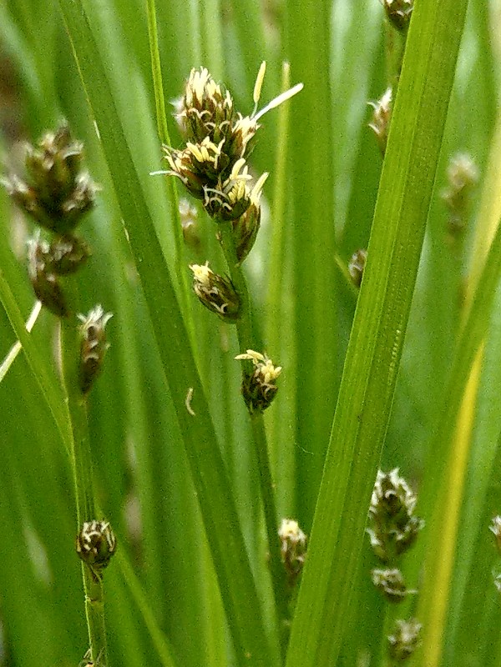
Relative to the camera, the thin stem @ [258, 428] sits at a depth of 0.091m.
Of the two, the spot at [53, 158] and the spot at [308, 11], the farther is the spot at [308, 11].
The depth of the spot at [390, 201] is 0.081m.
